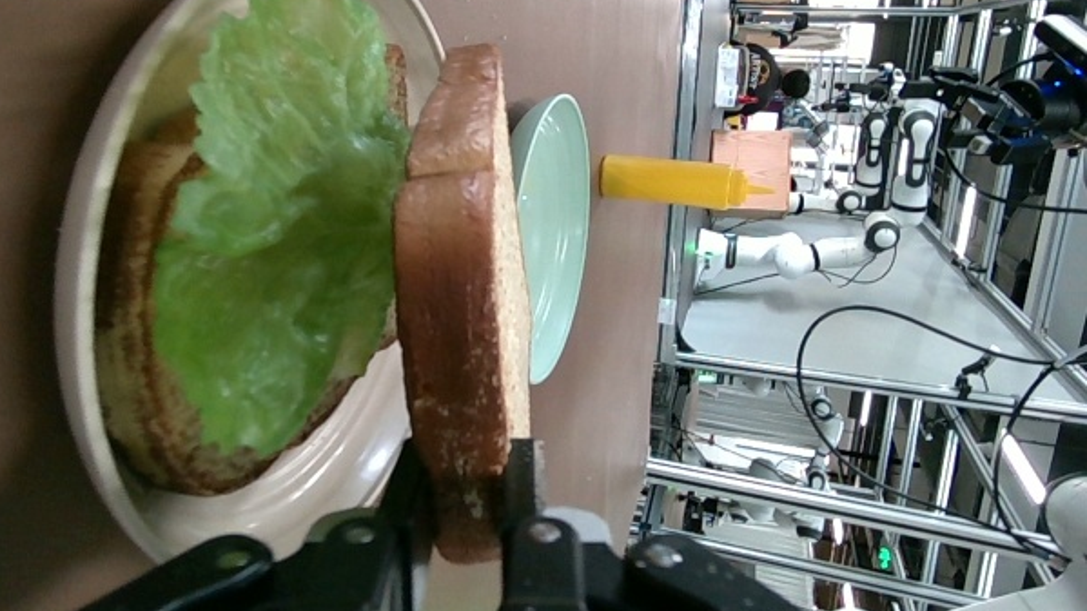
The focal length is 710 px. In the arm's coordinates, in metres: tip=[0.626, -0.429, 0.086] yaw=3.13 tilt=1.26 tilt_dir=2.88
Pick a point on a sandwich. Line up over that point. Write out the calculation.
Sandwich: pixel (342, 296)
Spot straight below the gripper: (291, 440)
Offset right in the picture ≈ 0.014 m
Offset up in the picture ≈ 0.035 m
Picture right, in the arm's axes = (cos(yaw), sin(yaw)) = (cos(3.13), sin(3.13)) = (-1.000, 0.012)
Picture up, in the arm's axes = (-sin(yaw), cos(yaw)) = (-0.012, -1.000)
Move = offset right · picture right + offset up · picture up = 0.014 · (-1.000, 0.012) + 0.035 · (-0.012, -1.000) = (-0.014, -0.035) m
Goal = tip + move = (0.626, -0.429) + (-0.014, -0.035) = (0.612, -0.464) m
Length of the move = √((-0.014)² + (-0.035)²) = 0.038 m
Lined up to begin with (within 0.02 m)? 0.038 ≥ 0.02, so no
